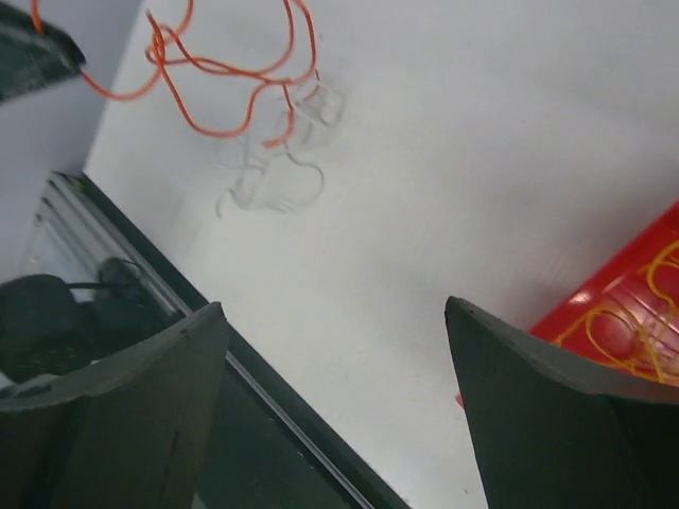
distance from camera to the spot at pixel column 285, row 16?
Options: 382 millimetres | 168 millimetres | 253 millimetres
382 millimetres
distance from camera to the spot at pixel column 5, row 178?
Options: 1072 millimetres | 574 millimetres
574 millimetres
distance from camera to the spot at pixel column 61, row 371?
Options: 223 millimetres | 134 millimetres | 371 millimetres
371 millimetres
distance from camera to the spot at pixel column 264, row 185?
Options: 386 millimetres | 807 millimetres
386 millimetres
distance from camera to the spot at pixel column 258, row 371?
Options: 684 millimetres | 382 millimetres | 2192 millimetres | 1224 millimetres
382 millimetres
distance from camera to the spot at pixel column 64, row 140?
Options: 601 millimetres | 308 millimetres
601 millimetres
